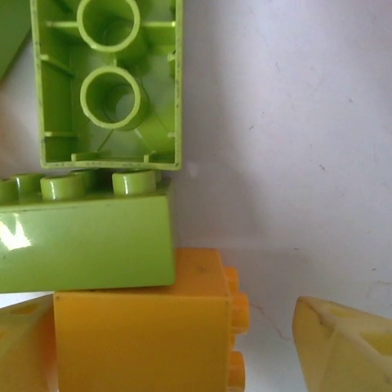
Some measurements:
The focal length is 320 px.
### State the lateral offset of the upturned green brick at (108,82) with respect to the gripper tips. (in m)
left by 0.019 meters

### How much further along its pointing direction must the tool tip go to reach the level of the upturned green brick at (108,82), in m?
0.013 meters

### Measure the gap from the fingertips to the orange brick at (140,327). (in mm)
28 millimeters

